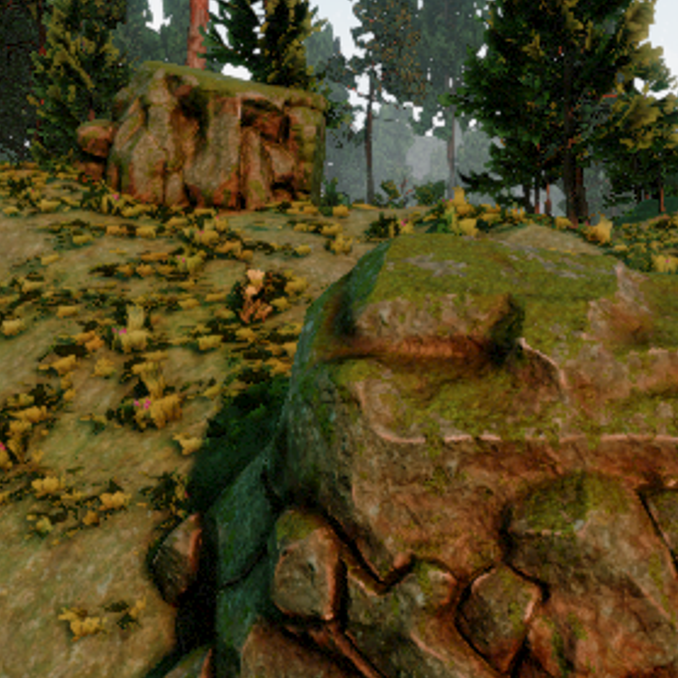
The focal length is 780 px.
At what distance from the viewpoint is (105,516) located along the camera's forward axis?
7387mm

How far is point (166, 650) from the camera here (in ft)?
20.7

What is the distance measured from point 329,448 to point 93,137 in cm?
1218

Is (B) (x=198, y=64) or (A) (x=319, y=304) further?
(B) (x=198, y=64)

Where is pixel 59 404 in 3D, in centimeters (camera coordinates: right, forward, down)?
(-308, 881, 74)

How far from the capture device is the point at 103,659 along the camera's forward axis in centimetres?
634

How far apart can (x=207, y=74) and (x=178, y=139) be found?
151cm

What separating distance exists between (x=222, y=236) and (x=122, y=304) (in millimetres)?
2460

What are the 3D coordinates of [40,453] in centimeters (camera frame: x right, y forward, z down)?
(-307, 821, 120)

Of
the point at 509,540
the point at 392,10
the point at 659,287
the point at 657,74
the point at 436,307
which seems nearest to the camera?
the point at 509,540

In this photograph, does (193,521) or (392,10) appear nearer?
(193,521)

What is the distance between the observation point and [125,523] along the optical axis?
7.30m

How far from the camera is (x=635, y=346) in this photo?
464 cm

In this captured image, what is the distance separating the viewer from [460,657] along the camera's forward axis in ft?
13.6

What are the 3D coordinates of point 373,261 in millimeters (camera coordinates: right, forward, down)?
(255, 5509, -541)

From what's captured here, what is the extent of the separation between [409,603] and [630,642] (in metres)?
1.23

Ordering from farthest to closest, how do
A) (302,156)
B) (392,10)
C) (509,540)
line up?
(392,10), (302,156), (509,540)

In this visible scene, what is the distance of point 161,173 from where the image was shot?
1438 cm

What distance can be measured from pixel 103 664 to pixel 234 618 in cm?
187

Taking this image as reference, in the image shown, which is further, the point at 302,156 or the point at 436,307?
the point at 302,156

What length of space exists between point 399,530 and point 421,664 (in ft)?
2.39

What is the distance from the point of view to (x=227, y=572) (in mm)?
5592

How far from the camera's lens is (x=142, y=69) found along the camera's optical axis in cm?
1509
